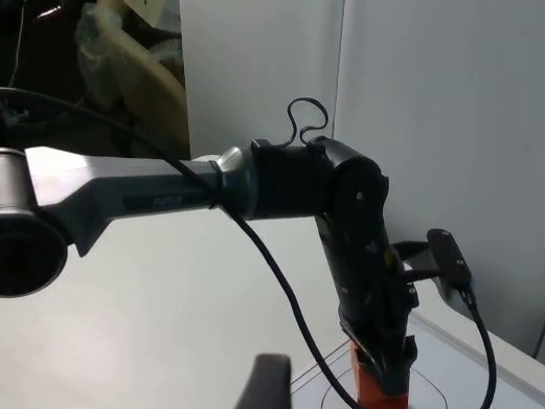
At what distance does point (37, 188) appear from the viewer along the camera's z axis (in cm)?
37.0

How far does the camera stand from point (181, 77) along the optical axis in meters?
1.974

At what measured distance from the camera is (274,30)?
1014 mm

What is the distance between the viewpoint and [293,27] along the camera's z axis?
0.978 metres

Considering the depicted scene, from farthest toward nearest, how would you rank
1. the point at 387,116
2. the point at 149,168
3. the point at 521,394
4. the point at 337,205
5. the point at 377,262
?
the point at 387,116 → the point at 521,394 → the point at 377,262 → the point at 337,205 → the point at 149,168

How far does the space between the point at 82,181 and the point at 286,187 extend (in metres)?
0.141

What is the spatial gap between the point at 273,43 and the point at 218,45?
15.4 cm

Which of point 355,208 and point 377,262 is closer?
point 355,208

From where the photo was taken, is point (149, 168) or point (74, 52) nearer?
point (149, 168)

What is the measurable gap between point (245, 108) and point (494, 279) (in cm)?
52.8

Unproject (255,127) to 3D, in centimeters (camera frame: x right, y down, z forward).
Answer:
(-3.0, -13.8, 114.3)

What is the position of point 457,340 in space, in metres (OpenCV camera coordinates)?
(0.225, 0.166, 0.774)

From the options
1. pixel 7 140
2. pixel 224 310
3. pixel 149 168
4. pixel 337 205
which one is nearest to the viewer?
pixel 149 168

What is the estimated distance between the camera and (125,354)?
0.748 meters

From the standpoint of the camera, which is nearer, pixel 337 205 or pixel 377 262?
pixel 337 205

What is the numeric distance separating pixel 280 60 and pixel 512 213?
439 millimetres

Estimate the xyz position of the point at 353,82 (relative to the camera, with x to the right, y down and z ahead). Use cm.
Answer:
(11.5, -17.5, 92.3)

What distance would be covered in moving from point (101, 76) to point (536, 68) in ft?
5.284

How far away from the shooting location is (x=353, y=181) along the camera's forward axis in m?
0.472

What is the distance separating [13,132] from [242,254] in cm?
225.0

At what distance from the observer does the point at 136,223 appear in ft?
3.185

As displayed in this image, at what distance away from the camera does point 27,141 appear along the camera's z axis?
2776mm

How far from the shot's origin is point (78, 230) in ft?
1.223
